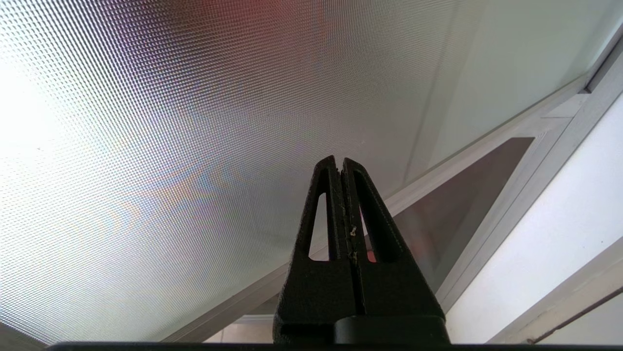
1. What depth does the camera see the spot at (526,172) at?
Approximately 53.4 cm
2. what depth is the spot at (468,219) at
Approximately 63.0 cm
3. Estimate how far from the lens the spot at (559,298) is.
Approximately 55.3 cm
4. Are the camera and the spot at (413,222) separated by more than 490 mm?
Yes
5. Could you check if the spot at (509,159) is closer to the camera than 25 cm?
No
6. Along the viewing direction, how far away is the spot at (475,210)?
Approximately 61.2 cm
